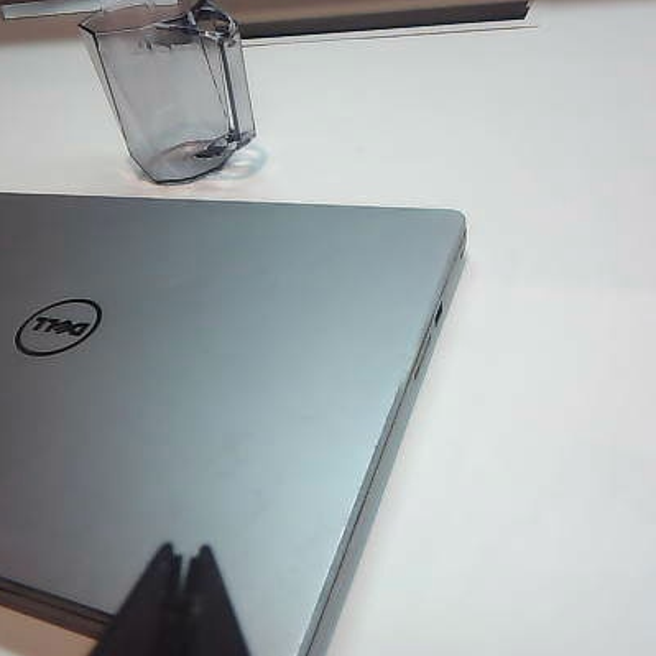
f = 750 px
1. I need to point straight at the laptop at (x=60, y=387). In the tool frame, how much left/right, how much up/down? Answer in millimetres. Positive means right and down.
(-74, 110)
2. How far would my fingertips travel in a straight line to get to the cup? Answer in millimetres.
380
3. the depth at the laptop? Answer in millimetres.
300
